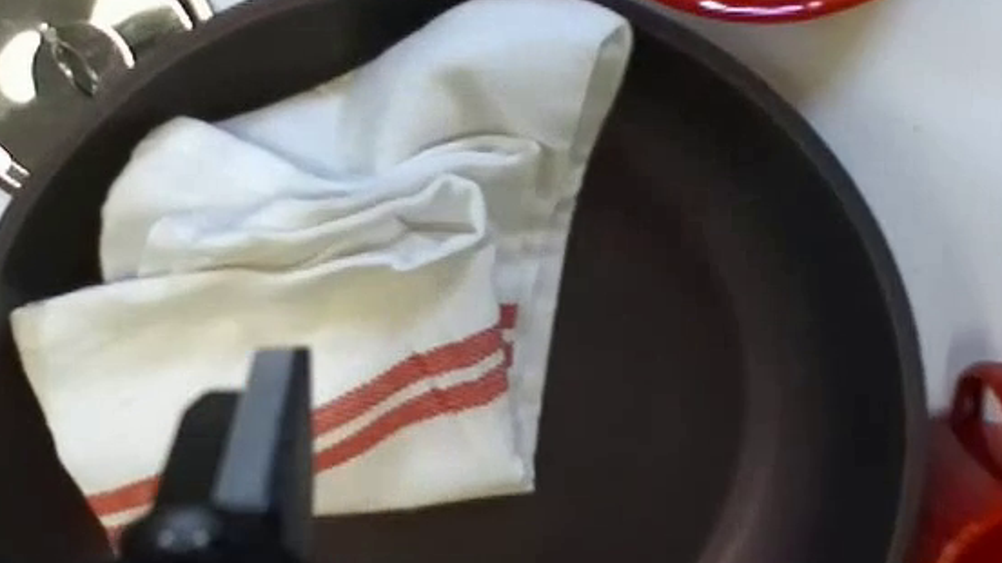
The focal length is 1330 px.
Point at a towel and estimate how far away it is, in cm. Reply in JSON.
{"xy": [349, 211], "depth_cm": 39.8}
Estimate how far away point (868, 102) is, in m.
0.459
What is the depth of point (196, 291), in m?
0.417
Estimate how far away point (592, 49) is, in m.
0.377
